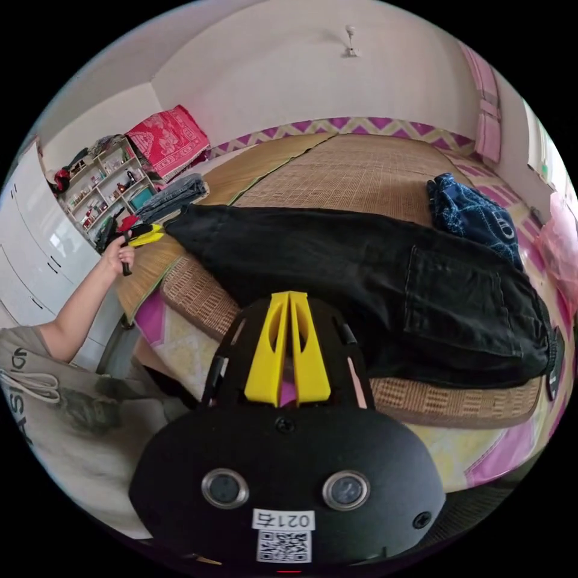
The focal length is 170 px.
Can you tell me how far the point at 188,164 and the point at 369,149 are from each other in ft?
8.802

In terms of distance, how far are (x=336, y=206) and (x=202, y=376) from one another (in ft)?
1.877

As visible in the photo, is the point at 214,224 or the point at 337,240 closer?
the point at 337,240

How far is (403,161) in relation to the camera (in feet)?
2.203

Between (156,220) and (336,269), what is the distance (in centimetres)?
106.3

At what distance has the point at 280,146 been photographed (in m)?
1.291

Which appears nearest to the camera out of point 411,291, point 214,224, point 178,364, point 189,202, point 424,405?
point 424,405

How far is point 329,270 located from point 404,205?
15.33 inches

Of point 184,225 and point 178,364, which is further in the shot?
point 184,225

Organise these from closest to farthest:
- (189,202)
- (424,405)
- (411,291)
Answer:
(424,405)
(411,291)
(189,202)

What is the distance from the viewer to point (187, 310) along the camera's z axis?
1.225 ft

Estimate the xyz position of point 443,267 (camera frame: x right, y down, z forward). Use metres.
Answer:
(0.285, -0.050, 0.244)

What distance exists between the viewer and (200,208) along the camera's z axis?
0.649m

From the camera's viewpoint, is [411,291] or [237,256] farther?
[237,256]

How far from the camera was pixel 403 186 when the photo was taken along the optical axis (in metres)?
0.499

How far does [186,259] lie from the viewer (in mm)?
495

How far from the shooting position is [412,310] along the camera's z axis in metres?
0.213

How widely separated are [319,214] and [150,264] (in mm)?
677

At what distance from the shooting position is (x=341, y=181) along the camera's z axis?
58.4cm

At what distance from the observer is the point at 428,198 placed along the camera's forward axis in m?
0.426

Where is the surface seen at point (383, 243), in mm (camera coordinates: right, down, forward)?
(192, -106, 317)

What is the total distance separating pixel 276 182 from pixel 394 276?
68.8cm

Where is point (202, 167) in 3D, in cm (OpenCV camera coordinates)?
(-124.5, -176.8, 180.5)
